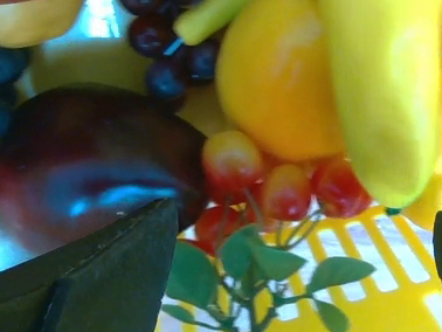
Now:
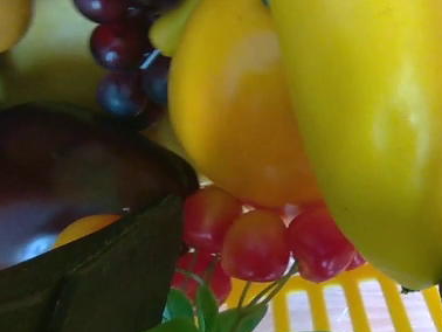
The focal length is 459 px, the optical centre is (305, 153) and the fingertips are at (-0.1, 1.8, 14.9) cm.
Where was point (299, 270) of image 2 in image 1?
[322, 209]
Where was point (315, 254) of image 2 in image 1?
[333, 195]
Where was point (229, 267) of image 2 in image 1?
[265, 210]
